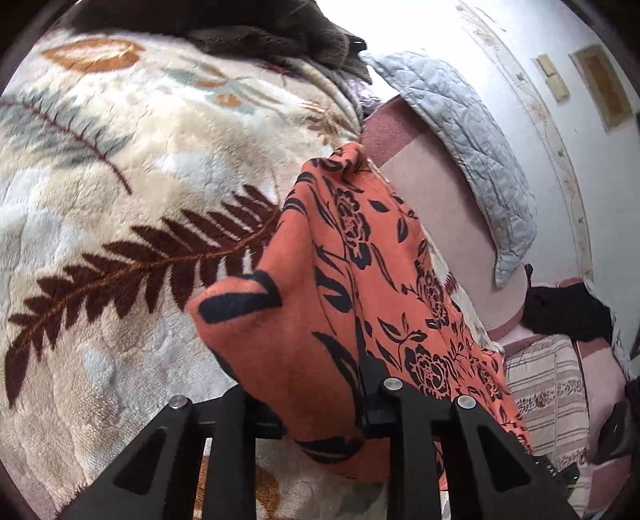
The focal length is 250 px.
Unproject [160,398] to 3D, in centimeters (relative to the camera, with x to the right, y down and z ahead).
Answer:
(-7.2, 5.6, 8.4)

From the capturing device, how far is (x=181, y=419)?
0.197ft

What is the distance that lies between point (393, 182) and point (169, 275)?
0.51 m

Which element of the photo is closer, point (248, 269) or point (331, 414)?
point (331, 414)

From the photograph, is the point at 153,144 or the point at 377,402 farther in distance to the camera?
the point at 153,144

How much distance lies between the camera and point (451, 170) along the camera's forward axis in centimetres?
45.3

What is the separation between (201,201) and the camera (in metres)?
0.13

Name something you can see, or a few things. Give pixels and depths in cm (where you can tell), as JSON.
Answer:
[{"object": "grey quilted pillow", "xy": [472, 133], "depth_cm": 35.3}, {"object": "dark brown fleece", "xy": [259, 32]}, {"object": "pink sheet", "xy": [440, 199], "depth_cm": 49.6}, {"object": "cloth", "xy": [320, 340]}, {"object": "striped cushion", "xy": [549, 392]}, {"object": "black garment", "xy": [569, 311]}]

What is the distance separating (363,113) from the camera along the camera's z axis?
0.48 meters

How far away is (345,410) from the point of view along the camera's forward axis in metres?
0.07

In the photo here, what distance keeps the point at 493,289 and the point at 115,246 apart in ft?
2.52

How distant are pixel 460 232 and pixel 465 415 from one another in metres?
0.57

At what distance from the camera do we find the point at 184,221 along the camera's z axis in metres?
0.12

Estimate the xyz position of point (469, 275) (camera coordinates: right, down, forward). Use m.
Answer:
(0.405, 0.000, 0.573)

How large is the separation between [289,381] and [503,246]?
634 millimetres

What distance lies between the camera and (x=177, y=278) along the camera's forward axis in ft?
0.37

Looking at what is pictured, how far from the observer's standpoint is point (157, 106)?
12.6 cm

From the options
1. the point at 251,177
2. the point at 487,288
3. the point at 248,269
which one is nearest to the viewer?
the point at 248,269
